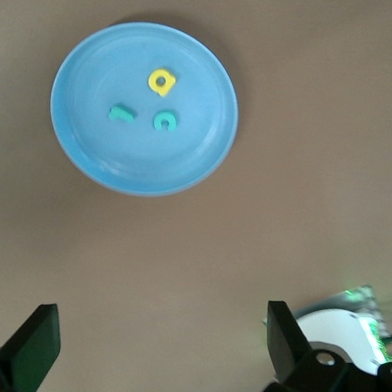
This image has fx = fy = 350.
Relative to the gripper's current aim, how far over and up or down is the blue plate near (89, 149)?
left by 10.3 centimeters / up by 7.2 centimeters
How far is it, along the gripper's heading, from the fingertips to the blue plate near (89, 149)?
24.8 centimeters
